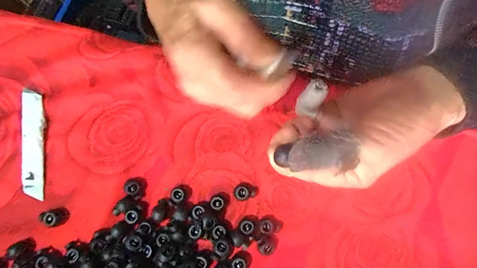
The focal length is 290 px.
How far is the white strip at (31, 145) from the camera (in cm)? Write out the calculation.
Edge pixels: (33, 91), (33, 198)
Physical size ≈ 10.0 cm
Apparent size = 198 − 91 = 107 px
Depth = focal length × physical size / apparent size = 290 × 10.0 / 107 = 27.1 cm
